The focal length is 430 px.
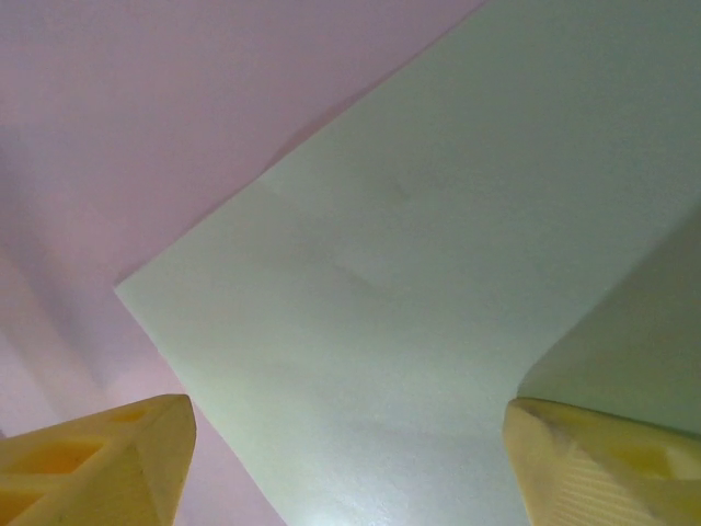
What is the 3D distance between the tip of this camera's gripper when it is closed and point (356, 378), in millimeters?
18

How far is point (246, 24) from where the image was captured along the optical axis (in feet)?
0.260

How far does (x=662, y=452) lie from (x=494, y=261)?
0.134ft

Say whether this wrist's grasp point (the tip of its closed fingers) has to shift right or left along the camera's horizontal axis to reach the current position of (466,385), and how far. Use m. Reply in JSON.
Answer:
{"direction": "right", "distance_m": 0.024}

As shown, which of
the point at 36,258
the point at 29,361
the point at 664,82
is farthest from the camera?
the point at 29,361

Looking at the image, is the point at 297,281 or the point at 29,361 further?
the point at 29,361

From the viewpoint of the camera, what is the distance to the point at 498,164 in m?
0.067

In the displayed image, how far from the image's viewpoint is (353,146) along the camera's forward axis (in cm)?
8.0

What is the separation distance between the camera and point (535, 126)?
2.45 inches

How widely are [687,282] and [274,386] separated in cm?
11.0

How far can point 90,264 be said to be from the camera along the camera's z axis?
0.165 metres

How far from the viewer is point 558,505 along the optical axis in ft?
0.247

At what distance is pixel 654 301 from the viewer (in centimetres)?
6.5

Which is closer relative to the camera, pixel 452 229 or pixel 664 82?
pixel 664 82

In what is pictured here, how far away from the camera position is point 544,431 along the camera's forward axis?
78 millimetres

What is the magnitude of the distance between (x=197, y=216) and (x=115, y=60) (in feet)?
0.136

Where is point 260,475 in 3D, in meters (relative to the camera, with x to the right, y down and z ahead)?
(-0.036, 0.087, 0.175)

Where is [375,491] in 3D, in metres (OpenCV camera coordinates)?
(0.008, 0.071, 0.133)

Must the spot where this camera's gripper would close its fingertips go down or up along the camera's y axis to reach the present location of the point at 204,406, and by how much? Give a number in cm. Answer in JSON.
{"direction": "down", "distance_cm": 2.3}

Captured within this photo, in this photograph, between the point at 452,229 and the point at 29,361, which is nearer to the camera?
the point at 452,229

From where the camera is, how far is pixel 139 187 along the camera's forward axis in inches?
4.83

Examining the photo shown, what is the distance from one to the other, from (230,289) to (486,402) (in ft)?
0.242

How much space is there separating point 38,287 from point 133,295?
9.0 centimetres

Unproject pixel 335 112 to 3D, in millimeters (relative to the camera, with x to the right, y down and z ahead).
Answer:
(-2, -27, 78)

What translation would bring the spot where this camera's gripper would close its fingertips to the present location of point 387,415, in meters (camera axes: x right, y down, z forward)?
(0.009, 0.006, 0.018)

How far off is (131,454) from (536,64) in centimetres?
8.6

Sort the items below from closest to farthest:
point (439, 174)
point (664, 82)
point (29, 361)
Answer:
point (664, 82) < point (439, 174) < point (29, 361)
